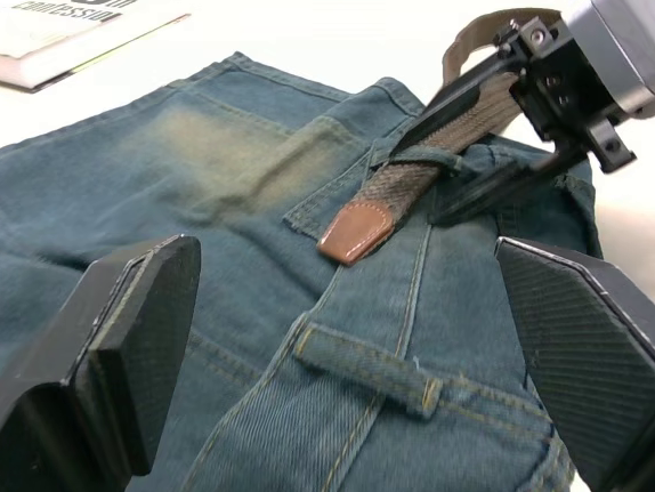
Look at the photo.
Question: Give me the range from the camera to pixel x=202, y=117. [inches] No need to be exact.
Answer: Approximately 13 in

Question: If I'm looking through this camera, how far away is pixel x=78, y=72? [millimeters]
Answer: Approximately 425 mm

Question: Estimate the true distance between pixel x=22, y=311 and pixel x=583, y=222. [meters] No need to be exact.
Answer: Approximately 0.28 m

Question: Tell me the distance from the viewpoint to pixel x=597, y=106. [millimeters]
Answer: Approximately 205 mm

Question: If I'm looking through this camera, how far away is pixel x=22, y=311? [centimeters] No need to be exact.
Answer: Approximately 19 cm

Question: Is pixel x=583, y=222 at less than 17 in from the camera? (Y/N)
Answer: Y

